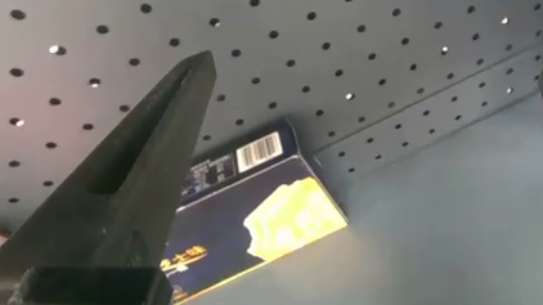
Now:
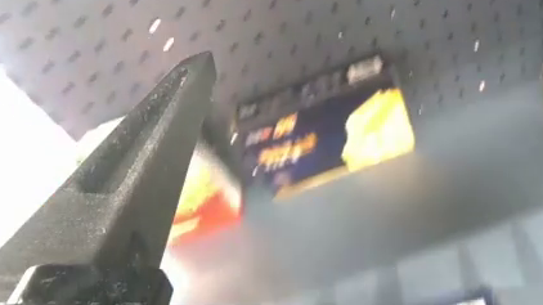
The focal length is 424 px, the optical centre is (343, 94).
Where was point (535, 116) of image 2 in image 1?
[503, 173]
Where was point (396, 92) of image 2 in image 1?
[310, 179]
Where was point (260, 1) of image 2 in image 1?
[72, 82]
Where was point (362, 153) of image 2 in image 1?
[276, 246]
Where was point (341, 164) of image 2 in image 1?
[252, 263]
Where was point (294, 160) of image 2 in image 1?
[181, 271]
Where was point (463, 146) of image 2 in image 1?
[411, 223]
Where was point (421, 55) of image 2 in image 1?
[344, 111]
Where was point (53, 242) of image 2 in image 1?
on the gripper
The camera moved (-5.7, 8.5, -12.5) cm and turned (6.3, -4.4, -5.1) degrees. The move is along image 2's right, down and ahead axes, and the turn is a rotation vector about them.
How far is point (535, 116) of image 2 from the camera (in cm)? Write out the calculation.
Same point in image 1: (503, 173)
Lens distortion: small
Without the rotation = (503, 173) rotated by (-6.3, 4.4, 5.1) degrees = (536, 242)
Shift in y = 242 − 116 = 126 px
Pixels from centre = 242 − 94 = 148 px
Depth = (focal length × move down − pixels from centre × move ahead) / shift = (424 × 8.5 − 148 × (-12.5)) / 126 = (3604 − (-1850)) / 126 = 5454 / 126 = 43.3 cm
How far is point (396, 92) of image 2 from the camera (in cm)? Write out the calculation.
Same point in image 1: (310, 179)
Lens distortion: small
Without the rotation = (310, 179) rotated by (-6.3, 4.4, 5.1) degrees = (332, 226)
Shift in y = 226 − 92 = 134 px
Pixels from centre = 226 − 94 = 132 px
Depth = (focal length × move down − pixels from centre × move ahead) / shift = (424 × 8.5 − 132 × (-12.5)) / 134 = (3604 − (-1650)) / 134 = 5254 / 134 = 39.2 cm
